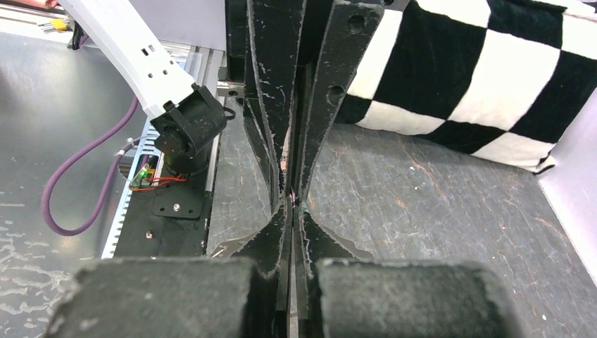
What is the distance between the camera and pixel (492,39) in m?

Depth: 0.480 m.

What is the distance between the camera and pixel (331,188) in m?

Depth: 0.545 m.

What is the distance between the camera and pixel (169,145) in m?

Depth: 0.395 m.

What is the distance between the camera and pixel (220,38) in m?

Depth: 0.660 m.

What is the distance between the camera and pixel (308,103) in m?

Depth: 0.142 m.

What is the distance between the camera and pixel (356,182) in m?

Depth: 0.565 m.

